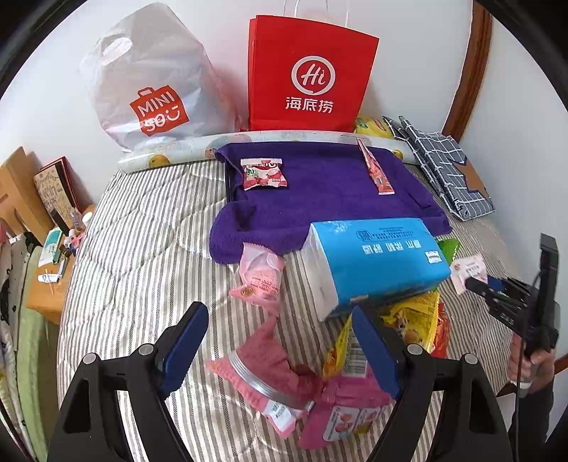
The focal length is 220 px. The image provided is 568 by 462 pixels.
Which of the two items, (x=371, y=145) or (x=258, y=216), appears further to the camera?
(x=371, y=145)

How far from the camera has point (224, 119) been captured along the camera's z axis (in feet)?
1.144

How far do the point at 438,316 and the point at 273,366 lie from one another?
182mm

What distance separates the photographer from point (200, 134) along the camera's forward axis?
33.6 centimetres

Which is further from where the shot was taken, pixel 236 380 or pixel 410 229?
pixel 410 229

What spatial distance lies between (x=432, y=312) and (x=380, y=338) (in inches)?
5.59

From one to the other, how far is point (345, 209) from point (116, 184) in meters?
0.406

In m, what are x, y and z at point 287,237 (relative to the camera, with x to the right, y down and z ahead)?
(0.007, -0.010, 0.228)

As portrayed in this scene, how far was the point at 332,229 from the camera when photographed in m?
0.204

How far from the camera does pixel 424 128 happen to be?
537 millimetres

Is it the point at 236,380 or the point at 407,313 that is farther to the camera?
the point at 407,313

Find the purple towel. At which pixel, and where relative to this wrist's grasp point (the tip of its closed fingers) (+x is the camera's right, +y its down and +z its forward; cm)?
(320, 199), offset (5.8, -10.4, 18.0)

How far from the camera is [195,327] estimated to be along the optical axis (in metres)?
0.092

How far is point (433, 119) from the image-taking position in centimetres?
50.8

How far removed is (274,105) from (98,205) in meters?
0.373

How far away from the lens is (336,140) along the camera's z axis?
0.371 metres

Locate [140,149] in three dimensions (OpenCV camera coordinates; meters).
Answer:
(-0.256, -0.179, 0.311)

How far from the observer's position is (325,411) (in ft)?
0.372
